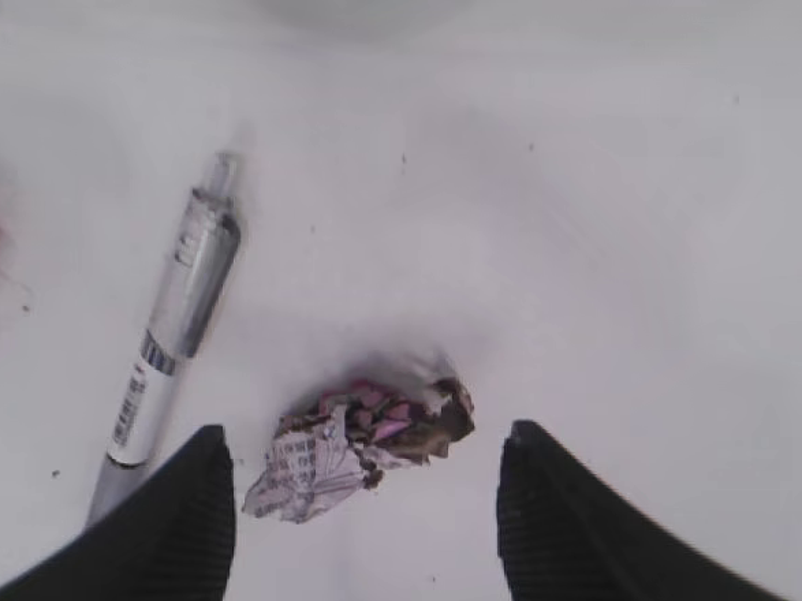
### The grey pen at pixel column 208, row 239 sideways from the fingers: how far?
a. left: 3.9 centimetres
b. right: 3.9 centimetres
a

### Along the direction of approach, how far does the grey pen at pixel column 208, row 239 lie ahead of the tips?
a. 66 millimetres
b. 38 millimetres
a

